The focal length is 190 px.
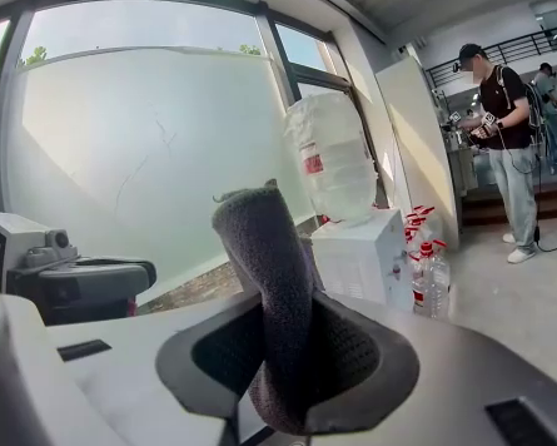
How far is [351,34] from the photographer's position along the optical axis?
51.04 inches

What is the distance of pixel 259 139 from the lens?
109.3cm

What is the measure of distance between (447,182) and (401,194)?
1.501 ft

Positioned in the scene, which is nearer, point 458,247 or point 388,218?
point 388,218

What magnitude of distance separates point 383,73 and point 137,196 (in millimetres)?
2111

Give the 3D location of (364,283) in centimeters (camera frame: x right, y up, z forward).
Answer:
(29.1, -21.3, 60.2)

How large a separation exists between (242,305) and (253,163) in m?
1.068

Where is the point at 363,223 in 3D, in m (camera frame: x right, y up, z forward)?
(0.301, -0.006, 0.632)

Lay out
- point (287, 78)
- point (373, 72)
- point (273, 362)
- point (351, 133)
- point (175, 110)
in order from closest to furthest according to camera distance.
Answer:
1. point (273, 362)
2. point (351, 133)
3. point (175, 110)
4. point (287, 78)
5. point (373, 72)

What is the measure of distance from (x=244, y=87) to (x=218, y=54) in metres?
0.280

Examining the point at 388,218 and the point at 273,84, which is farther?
the point at 273,84

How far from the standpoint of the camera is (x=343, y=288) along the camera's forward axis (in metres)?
0.688

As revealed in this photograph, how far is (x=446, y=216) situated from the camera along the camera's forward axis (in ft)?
4.496

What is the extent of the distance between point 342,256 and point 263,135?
87.6 centimetres

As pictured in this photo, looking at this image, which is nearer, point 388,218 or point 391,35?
point 388,218

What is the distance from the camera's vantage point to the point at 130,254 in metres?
0.720

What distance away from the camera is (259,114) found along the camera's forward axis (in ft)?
3.567

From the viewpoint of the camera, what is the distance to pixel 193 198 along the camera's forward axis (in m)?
0.880

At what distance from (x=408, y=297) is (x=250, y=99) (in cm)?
137.0

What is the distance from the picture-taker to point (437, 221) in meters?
1.279

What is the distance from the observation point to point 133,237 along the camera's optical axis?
72.7 centimetres

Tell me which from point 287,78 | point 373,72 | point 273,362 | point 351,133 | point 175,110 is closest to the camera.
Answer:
point 273,362

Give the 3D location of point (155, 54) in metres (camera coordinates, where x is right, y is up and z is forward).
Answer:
(-0.688, 0.881, 0.692)
